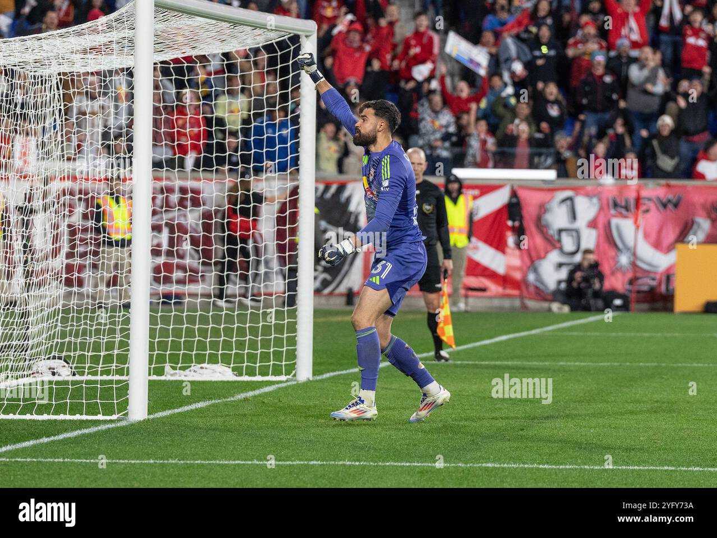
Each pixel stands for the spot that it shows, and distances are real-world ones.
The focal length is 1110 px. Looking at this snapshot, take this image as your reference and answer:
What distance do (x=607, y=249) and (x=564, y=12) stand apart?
17.9 feet

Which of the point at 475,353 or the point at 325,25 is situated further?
the point at 325,25

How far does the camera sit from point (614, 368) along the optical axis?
11.4 m

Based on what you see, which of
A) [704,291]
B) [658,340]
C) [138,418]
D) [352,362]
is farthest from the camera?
[704,291]

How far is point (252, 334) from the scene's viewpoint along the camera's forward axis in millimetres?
14591

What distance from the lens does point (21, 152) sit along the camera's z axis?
10298 millimetres

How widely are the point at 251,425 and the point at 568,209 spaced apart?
14073 mm

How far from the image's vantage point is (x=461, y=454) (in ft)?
21.0

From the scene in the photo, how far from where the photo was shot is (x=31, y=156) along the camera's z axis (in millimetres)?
9595

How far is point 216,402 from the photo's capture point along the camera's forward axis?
338 inches

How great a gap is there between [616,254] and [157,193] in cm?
849

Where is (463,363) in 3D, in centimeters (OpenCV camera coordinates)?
(111, 100, 1171)

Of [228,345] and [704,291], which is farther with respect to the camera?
[704,291]

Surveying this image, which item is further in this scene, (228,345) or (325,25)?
(325,25)

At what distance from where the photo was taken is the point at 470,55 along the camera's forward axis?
22.2 meters

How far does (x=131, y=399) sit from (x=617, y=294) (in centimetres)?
1430

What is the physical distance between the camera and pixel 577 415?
816cm

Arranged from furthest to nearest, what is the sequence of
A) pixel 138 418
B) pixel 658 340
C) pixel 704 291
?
pixel 704 291, pixel 658 340, pixel 138 418

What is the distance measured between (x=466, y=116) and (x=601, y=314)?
464 cm

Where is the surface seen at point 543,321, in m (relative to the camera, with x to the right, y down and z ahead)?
(2.98, 0.85, 17.82)

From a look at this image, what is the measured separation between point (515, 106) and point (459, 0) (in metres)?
3.39

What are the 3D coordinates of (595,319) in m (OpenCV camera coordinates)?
(3.89, 0.84, 18.23)

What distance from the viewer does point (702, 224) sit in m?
20.6
